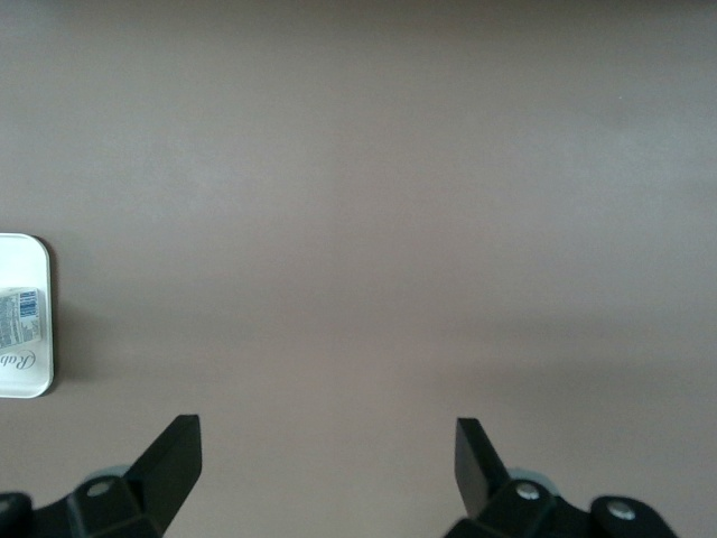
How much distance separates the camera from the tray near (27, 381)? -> 58.0 centimeters
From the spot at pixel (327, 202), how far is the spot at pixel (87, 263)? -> 33.0 centimeters
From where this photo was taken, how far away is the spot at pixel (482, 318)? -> 56.4 centimeters
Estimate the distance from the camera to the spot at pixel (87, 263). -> 57.2 centimeters
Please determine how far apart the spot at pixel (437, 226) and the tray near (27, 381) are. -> 58.6 centimeters
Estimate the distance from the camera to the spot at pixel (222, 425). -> 58.9 centimeters
